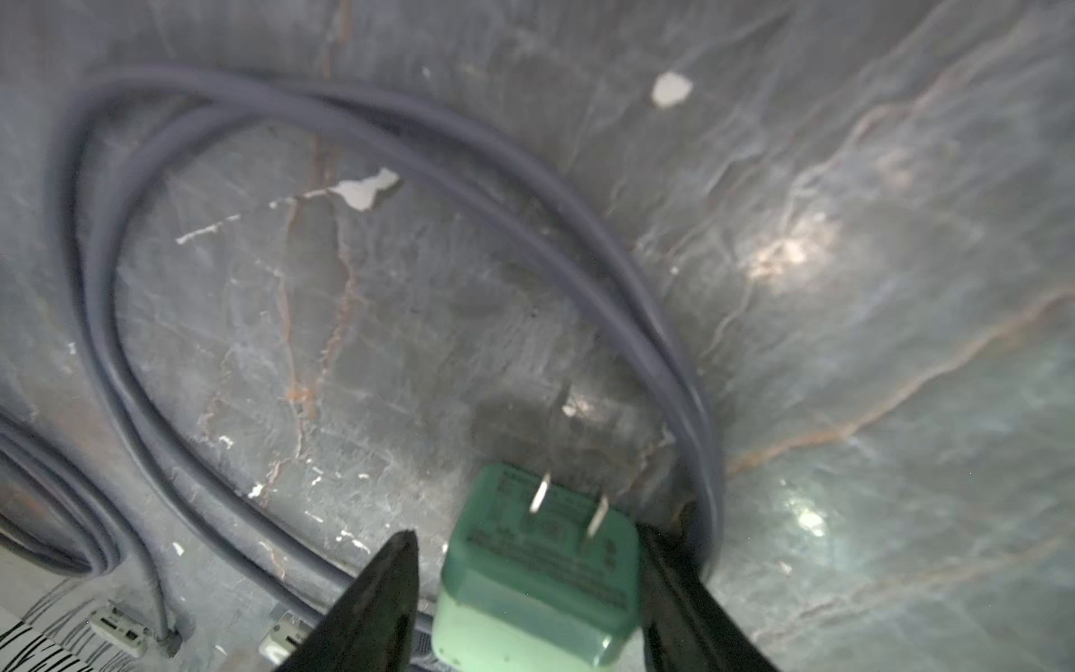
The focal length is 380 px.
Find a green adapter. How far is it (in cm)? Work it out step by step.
Pixel: (539, 575)
Opposite edges: (444, 562), (638, 593)
Size in the image = sqrt((638 - 444)^2 + (593 - 562)^2) = 196 px
Physical size ≈ 4.1 cm
Depth = focal length * physical size / size in the image = 380 * 4.1 / 196 = 7.9 cm
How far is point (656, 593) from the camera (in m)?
0.07
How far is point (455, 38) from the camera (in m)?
0.06
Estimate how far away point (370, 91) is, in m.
0.06
